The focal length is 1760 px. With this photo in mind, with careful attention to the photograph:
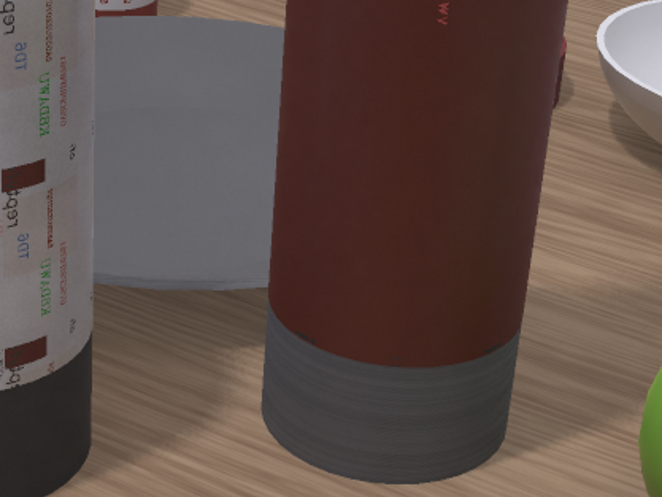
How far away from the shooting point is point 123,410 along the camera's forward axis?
1.753 ft

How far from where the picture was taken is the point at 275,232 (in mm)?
504

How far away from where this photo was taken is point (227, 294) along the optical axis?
23.69 inches

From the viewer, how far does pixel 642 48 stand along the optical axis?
768mm

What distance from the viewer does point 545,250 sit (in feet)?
2.124

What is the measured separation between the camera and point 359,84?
17.98 inches

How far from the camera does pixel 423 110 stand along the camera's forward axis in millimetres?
455

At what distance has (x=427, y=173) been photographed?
18.25 inches
